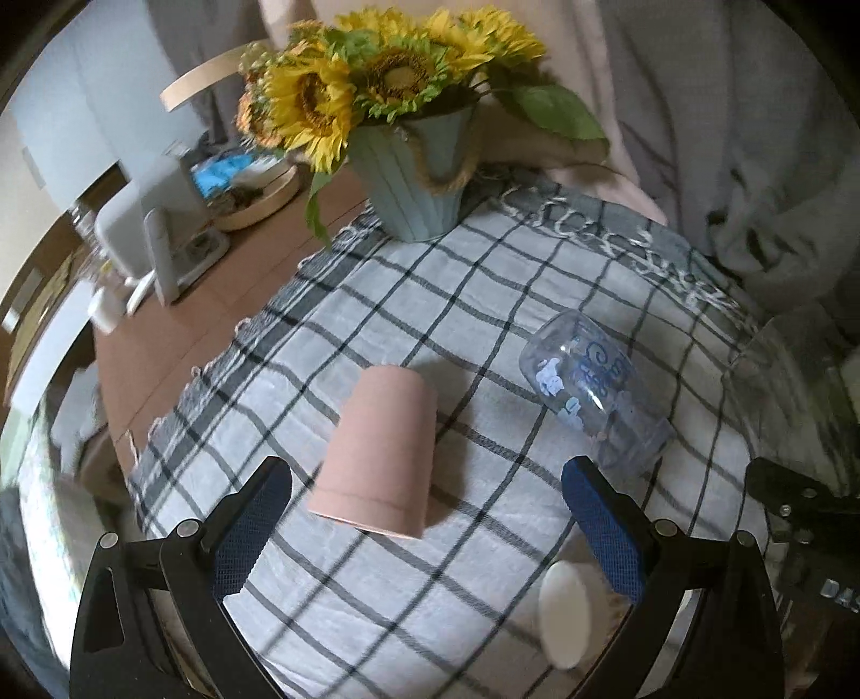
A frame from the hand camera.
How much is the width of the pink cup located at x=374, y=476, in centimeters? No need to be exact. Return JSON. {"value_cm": 6}
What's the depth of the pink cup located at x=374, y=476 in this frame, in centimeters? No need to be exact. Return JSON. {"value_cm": 17}
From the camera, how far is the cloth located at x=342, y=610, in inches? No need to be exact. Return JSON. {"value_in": 7}
